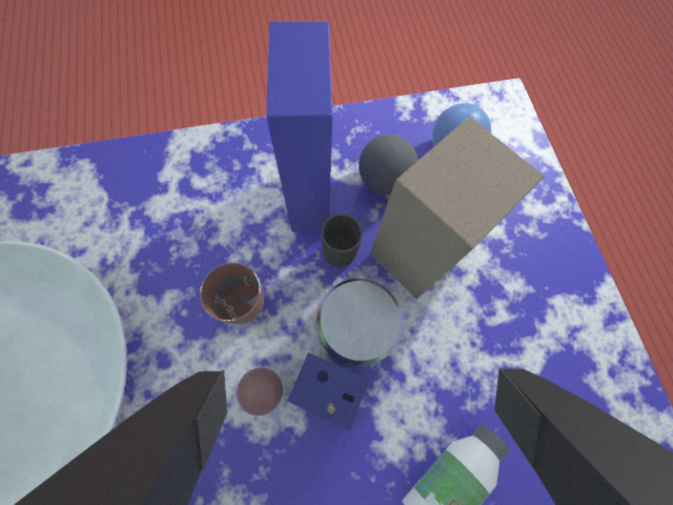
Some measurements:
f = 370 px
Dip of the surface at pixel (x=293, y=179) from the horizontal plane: 90 degrees
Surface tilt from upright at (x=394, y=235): 0 degrees
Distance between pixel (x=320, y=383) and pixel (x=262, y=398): 2.1 in
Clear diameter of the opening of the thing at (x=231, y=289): 2.1 in
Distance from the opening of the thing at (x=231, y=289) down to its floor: 2.4 in
